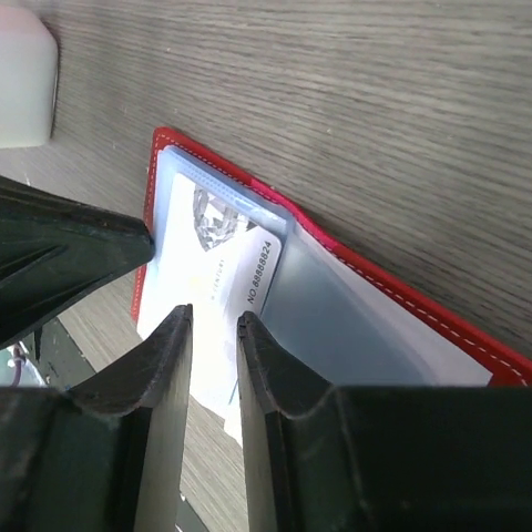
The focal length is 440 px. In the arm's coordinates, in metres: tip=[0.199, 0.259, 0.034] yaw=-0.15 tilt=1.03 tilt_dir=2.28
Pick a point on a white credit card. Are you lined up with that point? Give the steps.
White credit card: at (215, 261)
Where the gripper would land if lowered vertically: (256, 305)
Error right in the image ~ -0.013 m
Error up in the image ~ 0.015 m
Image right, in the arm's axes = (cos(yaw), sin(yaw)) = (cos(-0.15), sin(-0.15)) = (0.989, -0.149)
Image up, in the arm's axes = (-sin(yaw), cos(yaw)) = (0.149, 0.989)
Move = error right * image right + error up * image up = -0.013 * (0.989, -0.149) + 0.015 * (0.149, 0.989) = (-0.011, 0.017) m
New position = tip + move = (0.199, 0.259) + (-0.011, 0.017) = (0.188, 0.276) m
Distance to move = sqrt((-0.011)**2 + 0.017**2) = 0.02025 m
Lined up (within 0.02 m)? 0.02025 >= 0.02, so no
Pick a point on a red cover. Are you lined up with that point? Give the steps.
Red cover: at (511, 370)
Where the gripper would land if lowered vertically: (256, 305)
Error right in the image ~ 0.083 m
Error up in the image ~ 0.011 m, after correcting for the viewing angle (in raw pixels, the point is below the landing spot)
Image right, in the arm's axes = (cos(yaw), sin(yaw)) = (cos(-0.15), sin(-0.15)) = (0.989, -0.149)
Image up, in the arm's axes = (-sin(yaw), cos(yaw)) = (0.149, 0.989)
Move = error right * image right + error up * image up = 0.083 * (0.989, -0.149) + 0.011 * (0.149, 0.989) = (0.084, -0.001) m
New position = tip + move = (0.199, 0.259) + (0.084, -0.001) = (0.283, 0.258) m
Distance to move = sqrt(0.084**2 + (-0.001)**2) = 0.084 m
Lined up (within 0.02 m)? 0.084 >= 0.02, so no
